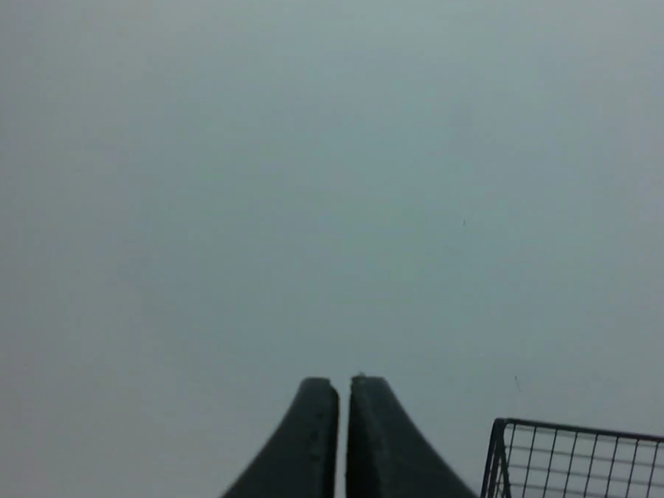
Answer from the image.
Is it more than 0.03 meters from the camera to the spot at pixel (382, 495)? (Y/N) Y.
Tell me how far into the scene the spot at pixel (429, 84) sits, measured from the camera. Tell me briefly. 0.513 meters or so.
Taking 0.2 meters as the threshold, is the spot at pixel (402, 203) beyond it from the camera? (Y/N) Y.
